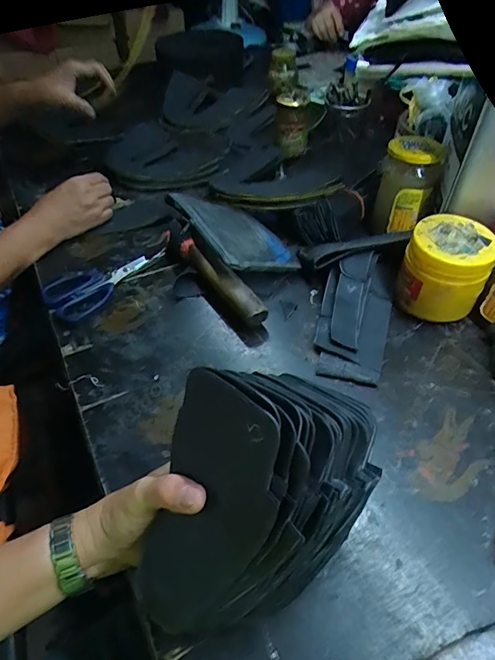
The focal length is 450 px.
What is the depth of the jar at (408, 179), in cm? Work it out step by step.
Edge pixels: (417, 135), (398, 232)
Physical size ≈ 13.5 cm
Apparent size = √((417 − 398)² + (232 − 135)²) = 99 px
Distance = focal length × physical size ÷ apparent size = 450 × 13.5 ÷ 99 = 61.4 cm
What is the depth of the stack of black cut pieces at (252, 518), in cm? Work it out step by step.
Edge pixels: (204, 367), (204, 634)
Physical size ≈ 18.1 cm
Apparent size = 634 − 367 = 267 px
Distance = focal length × physical size ÷ apparent size = 450 × 18.1 ÷ 267 = 30.5 cm
